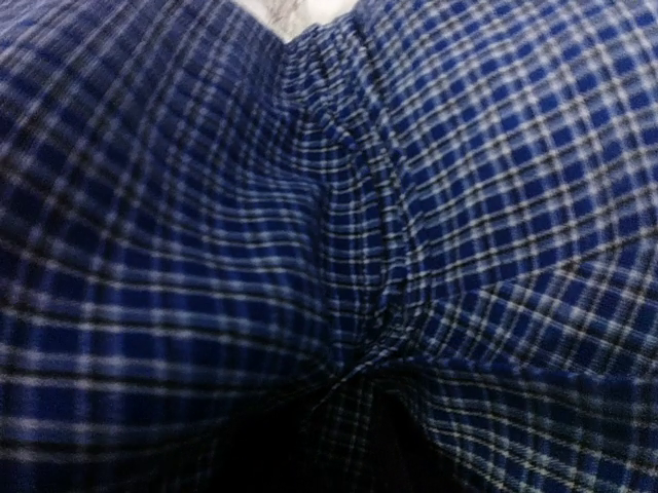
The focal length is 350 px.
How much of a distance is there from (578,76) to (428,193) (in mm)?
49

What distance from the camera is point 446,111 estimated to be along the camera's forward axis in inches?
3.31

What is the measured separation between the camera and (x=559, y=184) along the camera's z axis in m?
0.066

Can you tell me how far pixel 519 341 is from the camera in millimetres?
66

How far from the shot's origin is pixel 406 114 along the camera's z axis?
0.093 metres

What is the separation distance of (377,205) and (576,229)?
54mm

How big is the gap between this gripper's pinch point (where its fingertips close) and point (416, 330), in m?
0.038

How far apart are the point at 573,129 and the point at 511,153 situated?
1.6 cm

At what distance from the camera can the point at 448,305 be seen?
0.278 feet

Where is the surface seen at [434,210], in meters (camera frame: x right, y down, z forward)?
(0.030, -0.009, 0.089)

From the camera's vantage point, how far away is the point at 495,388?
6.6 cm

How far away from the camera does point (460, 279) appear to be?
8.4cm

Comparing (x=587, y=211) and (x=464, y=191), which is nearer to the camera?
(x=587, y=211)

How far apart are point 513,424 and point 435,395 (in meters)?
0.021

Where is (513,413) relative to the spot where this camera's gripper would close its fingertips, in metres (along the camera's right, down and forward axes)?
(0.040, -0.016, -0.032)

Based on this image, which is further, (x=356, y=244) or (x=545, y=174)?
(x=356, y=244)

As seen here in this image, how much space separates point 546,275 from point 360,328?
48 millimetres

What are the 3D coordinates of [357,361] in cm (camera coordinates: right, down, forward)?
(1.0, 3.0, 8.9)

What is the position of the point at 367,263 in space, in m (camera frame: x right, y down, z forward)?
(0.013, 0.005, 0.095)

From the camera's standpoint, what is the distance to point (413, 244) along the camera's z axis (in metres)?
0.092

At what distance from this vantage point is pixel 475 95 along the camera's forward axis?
0.078m

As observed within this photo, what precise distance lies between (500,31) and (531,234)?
5.2 cm

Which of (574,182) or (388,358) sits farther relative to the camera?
(388,358)
